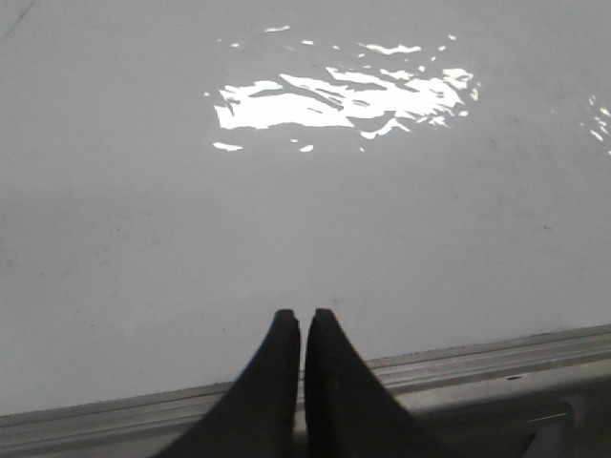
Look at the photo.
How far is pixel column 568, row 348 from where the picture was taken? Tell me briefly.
0.175 m from the camera.

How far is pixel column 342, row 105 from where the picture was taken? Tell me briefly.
0.190 m from the camera.

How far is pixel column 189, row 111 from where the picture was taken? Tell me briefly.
0.179 m from the camera.

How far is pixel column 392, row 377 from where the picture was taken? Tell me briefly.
0.160 m from the camera.

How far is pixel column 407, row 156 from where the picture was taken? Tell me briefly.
0.192 m from the camera.

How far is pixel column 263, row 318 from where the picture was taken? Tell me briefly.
0.167 m from the camera.

